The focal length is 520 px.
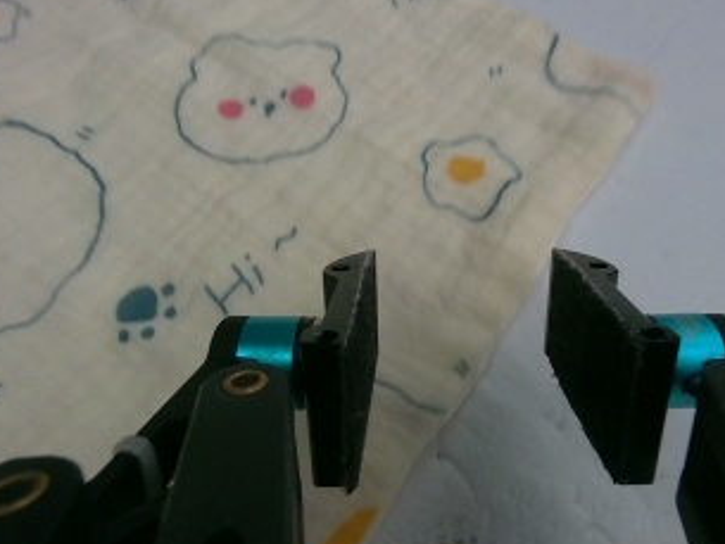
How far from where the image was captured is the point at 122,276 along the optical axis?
0.428ft

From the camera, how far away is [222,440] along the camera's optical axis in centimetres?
5.9

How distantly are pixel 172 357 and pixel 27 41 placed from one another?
0.401 ft

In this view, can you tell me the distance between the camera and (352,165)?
0.475 feet

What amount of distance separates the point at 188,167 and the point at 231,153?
0.040 ft

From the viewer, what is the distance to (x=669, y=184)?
13.9 centimetres

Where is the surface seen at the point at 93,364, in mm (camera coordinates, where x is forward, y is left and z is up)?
(120, 59, -21)

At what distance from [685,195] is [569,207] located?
0.114 feet

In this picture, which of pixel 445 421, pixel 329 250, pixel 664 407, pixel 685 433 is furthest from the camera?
pixel 329 250

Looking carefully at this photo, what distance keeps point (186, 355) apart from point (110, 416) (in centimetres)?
1.9

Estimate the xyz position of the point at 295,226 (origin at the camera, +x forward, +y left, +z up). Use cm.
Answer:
(13.6, 1.7, 1.2)

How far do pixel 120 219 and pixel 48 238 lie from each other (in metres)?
0.02

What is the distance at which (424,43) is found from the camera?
16.8 cm

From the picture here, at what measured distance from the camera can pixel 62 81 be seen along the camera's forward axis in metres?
0.16

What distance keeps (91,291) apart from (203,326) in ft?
0.10

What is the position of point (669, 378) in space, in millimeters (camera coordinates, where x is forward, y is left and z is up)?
(65, -41, -14)

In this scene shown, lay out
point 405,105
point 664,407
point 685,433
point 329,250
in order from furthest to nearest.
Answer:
point 405,105 > point 329,250 > point 685,433 > point 664,407

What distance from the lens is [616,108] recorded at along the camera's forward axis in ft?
0.50

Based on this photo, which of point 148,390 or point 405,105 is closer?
point 148,390

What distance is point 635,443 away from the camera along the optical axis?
69mm

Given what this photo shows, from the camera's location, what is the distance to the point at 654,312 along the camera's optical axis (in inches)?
4.76

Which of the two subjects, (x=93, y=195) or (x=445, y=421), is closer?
(x=445, y=421)
